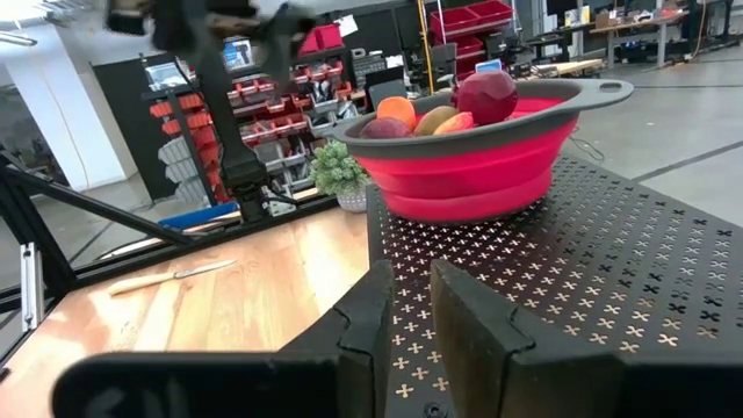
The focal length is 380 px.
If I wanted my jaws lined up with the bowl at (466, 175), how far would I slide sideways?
Roughly 5.0cm to the right for the bowl.

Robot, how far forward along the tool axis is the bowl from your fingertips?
About 14.3cm, forward only.

